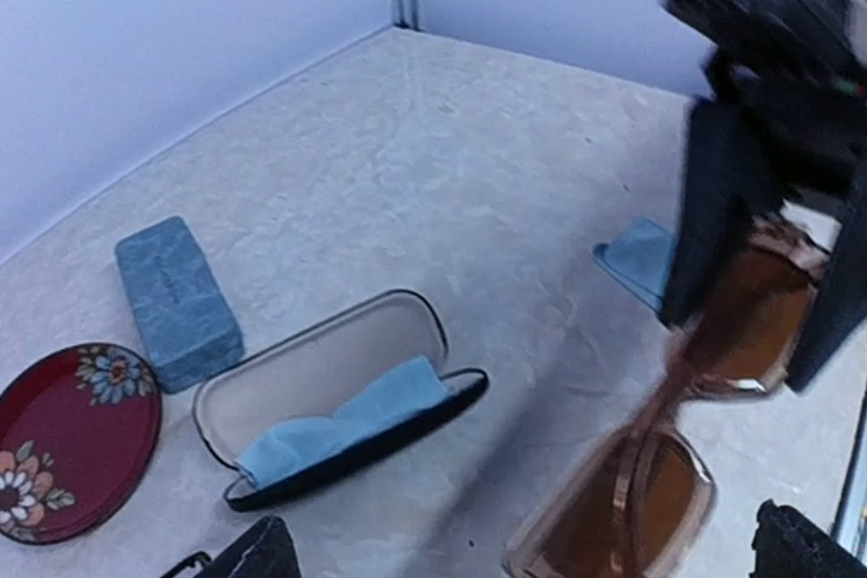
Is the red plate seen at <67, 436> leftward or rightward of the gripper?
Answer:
left
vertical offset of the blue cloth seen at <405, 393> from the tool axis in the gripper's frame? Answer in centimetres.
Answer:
14.1 down
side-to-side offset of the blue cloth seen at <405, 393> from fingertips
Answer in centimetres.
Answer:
6.8 to the left
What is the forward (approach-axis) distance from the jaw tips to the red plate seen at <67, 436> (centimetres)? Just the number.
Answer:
16.7
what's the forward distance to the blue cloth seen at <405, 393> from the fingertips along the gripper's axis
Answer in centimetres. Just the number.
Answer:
21.2
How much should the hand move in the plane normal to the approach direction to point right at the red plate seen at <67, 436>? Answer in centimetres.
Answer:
30.2 to the left; 16.3 down
